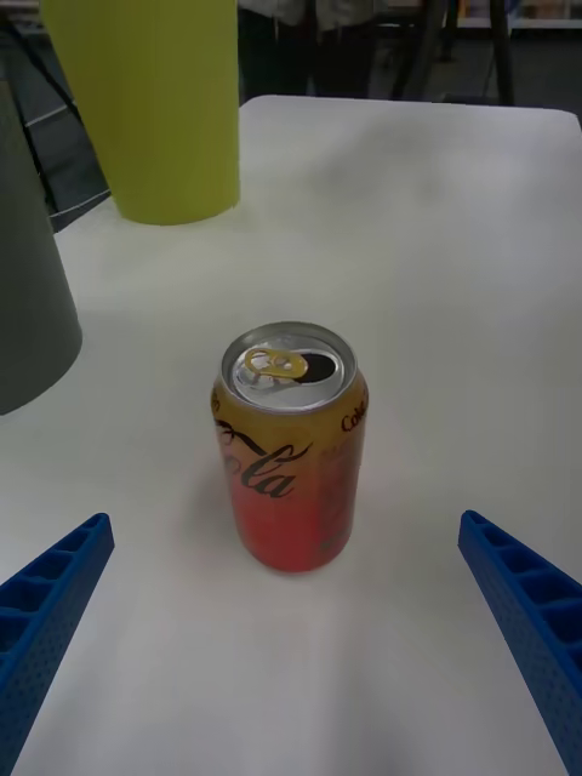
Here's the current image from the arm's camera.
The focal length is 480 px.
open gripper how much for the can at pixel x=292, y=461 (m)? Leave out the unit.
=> 0.063
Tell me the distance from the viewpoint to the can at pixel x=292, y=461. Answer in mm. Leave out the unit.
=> 185
